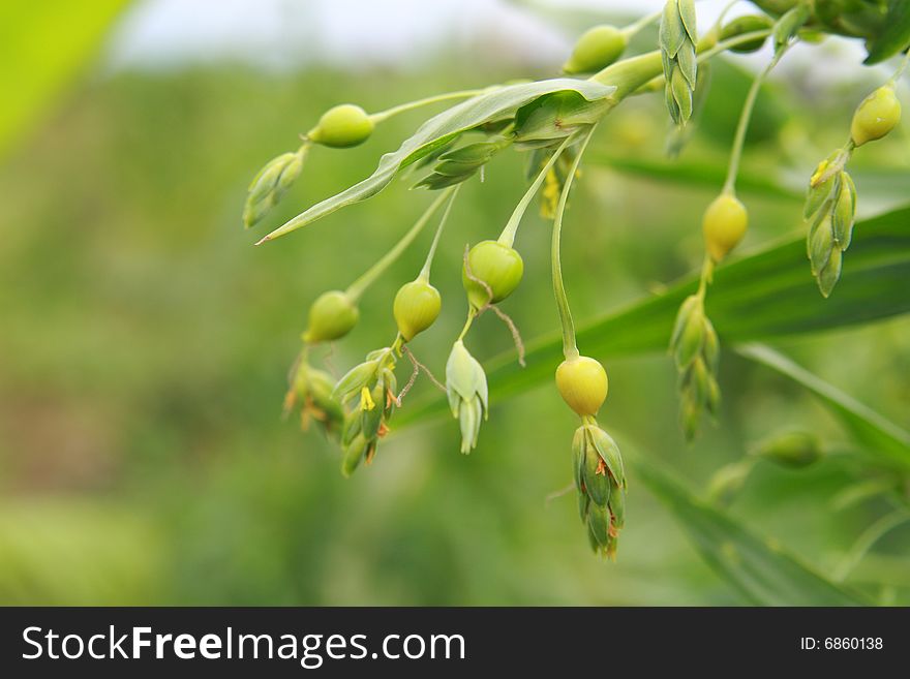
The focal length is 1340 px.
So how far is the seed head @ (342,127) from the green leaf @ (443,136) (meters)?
Around 0.029 meters
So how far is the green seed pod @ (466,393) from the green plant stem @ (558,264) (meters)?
Around 0.021 meters
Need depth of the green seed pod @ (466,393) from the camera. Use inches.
Around 7.1 inches
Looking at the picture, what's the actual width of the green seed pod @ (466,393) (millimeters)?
Around 5 millimeters
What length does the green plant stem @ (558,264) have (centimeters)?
Around 3.0 centimeters
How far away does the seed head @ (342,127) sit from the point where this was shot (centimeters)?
Around 20.3 centimeters
